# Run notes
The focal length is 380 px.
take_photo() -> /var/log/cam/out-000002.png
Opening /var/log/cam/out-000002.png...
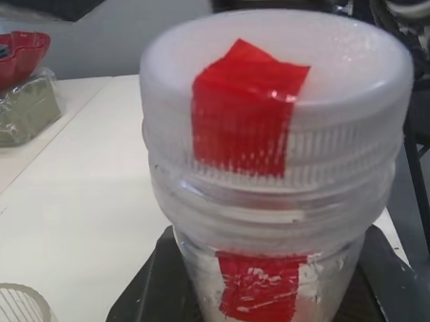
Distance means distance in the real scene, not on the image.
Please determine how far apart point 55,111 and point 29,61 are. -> 0.077 meters.
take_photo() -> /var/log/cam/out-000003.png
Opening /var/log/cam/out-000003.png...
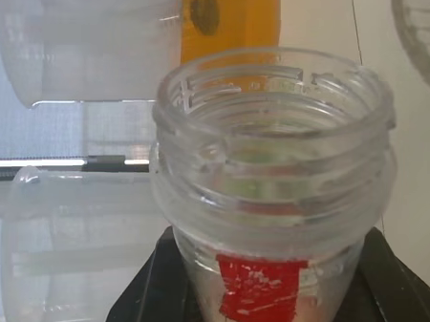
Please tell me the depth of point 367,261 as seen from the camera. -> 0.064 meters.
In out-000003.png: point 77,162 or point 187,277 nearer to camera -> Point 187,277.
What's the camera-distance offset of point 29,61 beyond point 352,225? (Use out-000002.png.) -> 0.481 meters.
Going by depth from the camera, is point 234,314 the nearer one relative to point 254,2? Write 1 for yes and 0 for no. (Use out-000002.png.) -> 1
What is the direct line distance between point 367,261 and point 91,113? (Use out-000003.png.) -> 0.799 meters.
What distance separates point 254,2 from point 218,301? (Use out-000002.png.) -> 0.084 meters.
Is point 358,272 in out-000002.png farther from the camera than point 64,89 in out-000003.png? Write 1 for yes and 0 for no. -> 0
